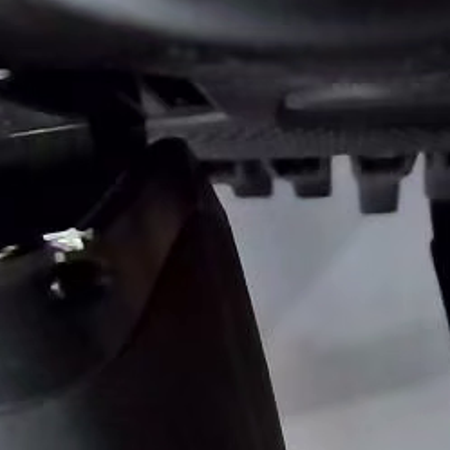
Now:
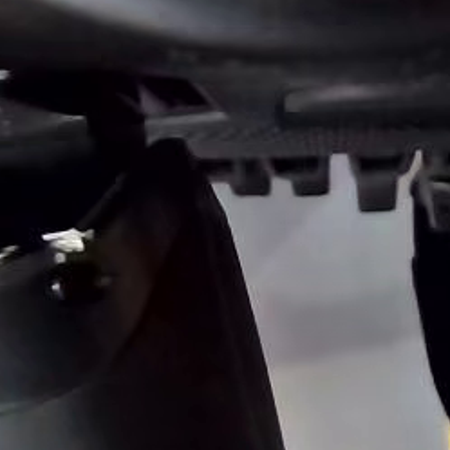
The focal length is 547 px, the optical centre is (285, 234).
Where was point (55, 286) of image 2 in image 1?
on the gripper
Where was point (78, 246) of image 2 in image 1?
on the gripper
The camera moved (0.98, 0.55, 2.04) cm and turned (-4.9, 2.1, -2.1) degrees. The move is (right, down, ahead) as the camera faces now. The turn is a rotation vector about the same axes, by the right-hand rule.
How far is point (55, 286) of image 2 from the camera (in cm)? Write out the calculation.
In image 1: it moves with the camera, so can't triangulate
Depth ≈ 5.9 cm
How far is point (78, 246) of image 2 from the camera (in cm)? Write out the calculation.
In image 1: it moves with the camera, so can't triangulate
Depth ≈ 6.1 cm
